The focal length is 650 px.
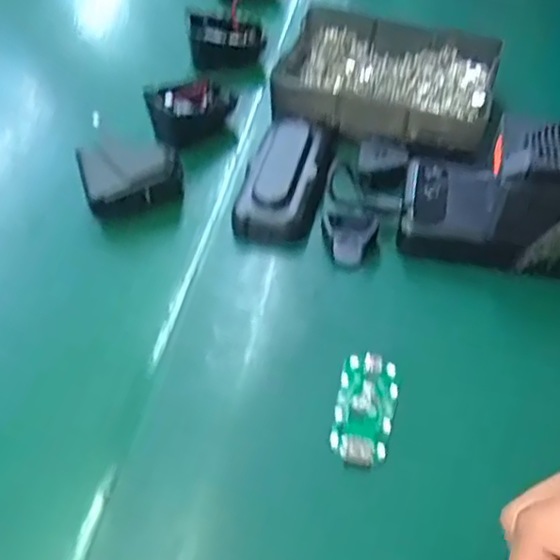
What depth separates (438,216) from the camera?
1.347ft

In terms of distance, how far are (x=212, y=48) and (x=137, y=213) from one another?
179mm

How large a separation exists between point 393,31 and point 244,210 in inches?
8.61

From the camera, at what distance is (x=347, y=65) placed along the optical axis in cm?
54.2

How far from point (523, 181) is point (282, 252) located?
0.15 m

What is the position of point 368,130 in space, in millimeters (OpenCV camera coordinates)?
(65, -109, 480)

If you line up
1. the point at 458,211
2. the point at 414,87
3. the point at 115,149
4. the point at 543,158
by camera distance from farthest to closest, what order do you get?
the point at 414,87, the point at 115,149, the point at 458,211, the point at 543,158

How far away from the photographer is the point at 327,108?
48.0 cm

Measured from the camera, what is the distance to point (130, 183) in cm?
43.9

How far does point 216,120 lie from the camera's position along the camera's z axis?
20.11 inches

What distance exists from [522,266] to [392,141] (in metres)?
0.14

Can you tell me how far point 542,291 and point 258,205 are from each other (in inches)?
7.58

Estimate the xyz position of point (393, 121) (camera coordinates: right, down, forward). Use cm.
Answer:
(8.1, -11.2, 46.5)

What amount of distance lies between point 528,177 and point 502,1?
1.409 ft

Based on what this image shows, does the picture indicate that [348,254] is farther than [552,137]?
Yes

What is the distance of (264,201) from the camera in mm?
427

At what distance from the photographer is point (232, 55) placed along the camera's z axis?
57.2 cm

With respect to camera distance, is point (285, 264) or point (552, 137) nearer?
point (552, 137)

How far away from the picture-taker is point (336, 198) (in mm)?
444

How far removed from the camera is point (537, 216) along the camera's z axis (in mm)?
376

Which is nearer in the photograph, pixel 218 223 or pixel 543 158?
pixel 543 158

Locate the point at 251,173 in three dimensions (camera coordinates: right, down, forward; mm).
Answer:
(-19, -71, 443)

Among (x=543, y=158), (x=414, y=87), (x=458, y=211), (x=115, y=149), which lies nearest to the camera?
(x=543, y=158)
